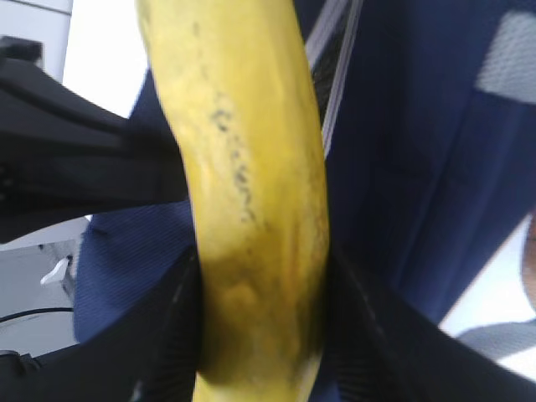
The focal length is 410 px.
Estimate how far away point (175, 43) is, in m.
0.086
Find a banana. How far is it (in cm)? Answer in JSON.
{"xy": [229, 64], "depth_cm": 8.5}
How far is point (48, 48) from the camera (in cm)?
60.5
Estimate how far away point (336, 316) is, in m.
0.103
